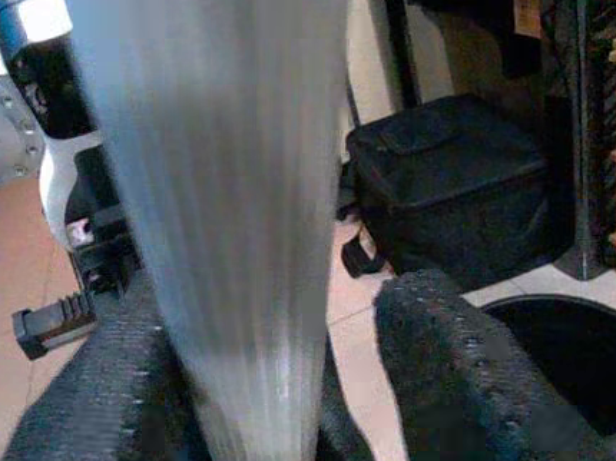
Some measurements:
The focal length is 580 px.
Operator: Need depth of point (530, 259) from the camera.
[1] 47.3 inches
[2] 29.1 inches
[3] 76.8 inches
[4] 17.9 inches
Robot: 1
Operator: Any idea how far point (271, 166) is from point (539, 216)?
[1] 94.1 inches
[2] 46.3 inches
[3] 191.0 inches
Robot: 2
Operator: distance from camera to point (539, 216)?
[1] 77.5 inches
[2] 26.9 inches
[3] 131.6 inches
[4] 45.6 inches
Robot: 4
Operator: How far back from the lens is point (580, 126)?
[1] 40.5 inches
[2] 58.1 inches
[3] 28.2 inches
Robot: 1
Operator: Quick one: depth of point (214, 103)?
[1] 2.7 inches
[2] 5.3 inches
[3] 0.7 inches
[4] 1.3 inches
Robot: 1
